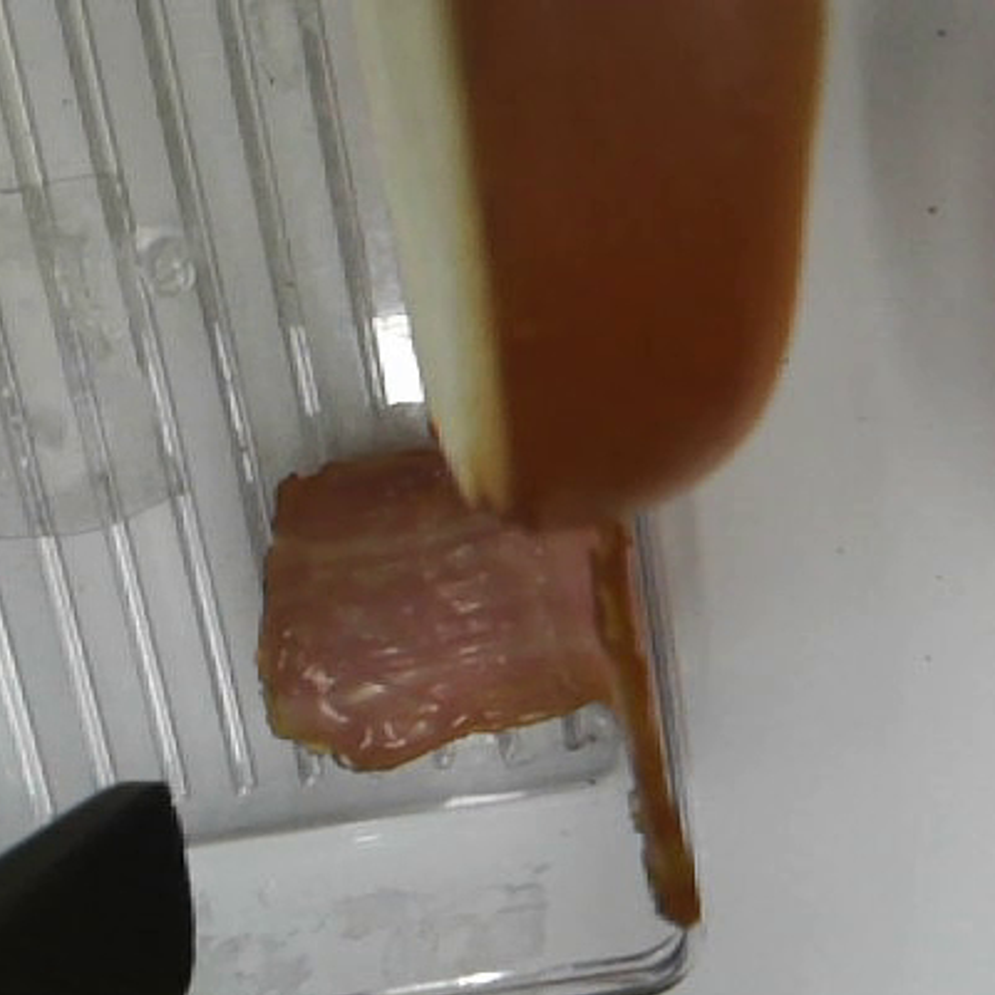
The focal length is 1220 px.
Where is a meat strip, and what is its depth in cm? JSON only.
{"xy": [435, 633], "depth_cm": 18.2}
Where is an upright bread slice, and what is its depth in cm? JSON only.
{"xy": [609, 224], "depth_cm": 6.2}
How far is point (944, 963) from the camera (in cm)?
21.9
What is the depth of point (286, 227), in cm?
18.6
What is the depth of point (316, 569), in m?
0.183
